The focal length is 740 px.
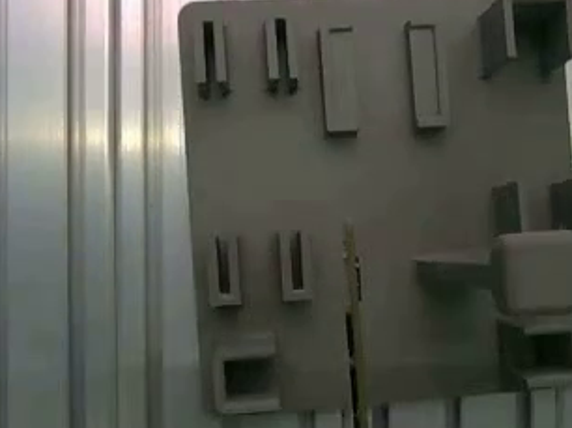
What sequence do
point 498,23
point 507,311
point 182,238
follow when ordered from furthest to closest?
point 182,238 → point 498,23 → point 507,311

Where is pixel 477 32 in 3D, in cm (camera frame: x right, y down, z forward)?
(10.4, -9.8, 39.7)

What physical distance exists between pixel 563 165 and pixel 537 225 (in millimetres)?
37

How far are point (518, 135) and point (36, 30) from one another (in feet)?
0.86

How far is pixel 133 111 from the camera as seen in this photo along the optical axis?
1.302ft

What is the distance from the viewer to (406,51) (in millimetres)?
394

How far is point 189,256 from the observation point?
0.39m

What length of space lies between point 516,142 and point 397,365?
135mm

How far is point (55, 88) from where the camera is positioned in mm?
395

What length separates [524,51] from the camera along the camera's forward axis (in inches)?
15.67

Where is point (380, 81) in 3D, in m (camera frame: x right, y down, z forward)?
(0.050, -0.070, 0.392)

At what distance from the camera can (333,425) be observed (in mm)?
388

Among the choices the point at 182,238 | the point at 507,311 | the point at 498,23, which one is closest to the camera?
the point at 507,311

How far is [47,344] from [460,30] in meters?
0.27

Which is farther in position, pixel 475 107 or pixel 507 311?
pixel 475 107

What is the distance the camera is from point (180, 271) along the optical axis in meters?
0.39

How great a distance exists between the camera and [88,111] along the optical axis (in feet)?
1.30

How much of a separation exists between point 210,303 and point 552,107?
211 millimetres

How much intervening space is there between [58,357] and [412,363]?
184mm

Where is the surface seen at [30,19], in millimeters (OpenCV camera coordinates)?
(-133, -102, 398)

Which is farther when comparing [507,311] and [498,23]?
[498,23]

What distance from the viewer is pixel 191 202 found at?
387 mm
